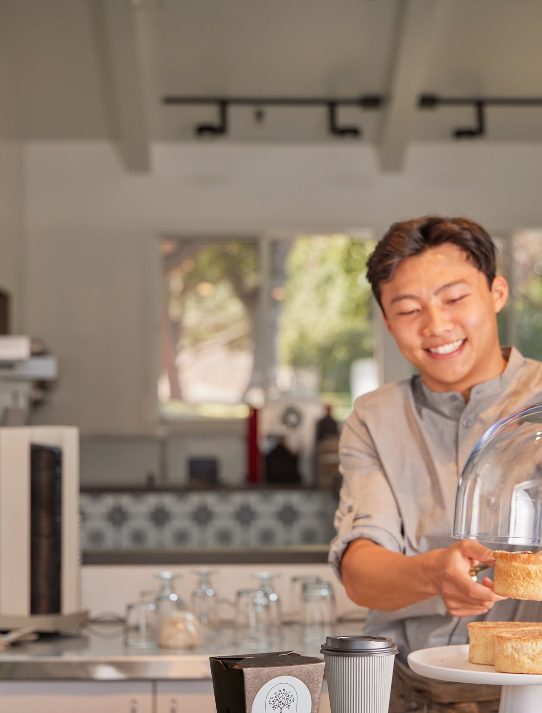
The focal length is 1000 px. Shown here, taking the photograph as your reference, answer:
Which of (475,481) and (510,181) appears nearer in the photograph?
(475,481)

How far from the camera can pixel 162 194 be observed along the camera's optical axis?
7.76m

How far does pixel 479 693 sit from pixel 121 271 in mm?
6529

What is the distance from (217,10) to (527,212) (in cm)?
288

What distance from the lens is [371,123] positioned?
7539 mm

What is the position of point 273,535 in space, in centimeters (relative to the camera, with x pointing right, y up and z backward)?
(1, -87, -482)

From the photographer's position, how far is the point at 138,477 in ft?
24.5

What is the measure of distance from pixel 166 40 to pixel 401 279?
5.48 meters

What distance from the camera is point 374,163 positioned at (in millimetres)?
7771

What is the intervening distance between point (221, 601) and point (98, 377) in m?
5.07

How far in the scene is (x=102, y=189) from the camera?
7.75 m

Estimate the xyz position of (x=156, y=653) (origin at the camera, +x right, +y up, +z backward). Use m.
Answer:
(-0.26, -0.66, -2.23)

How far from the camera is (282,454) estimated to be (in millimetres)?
5927

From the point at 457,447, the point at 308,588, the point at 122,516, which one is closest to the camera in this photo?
the point at 457,447

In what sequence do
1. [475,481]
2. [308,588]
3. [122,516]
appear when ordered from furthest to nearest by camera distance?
[122,516]
[308,588]
[475,481]

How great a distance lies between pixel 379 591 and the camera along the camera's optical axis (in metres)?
1.48

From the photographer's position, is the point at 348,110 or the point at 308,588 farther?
the point at 348,110

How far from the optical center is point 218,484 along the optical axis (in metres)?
5.75

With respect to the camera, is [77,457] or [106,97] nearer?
[77,457]

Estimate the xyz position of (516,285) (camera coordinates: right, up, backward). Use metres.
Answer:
(1.92, 0.56, -7.79)

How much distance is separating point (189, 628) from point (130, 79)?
496 cm

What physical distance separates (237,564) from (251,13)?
4.65 m

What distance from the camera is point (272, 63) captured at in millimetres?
6914
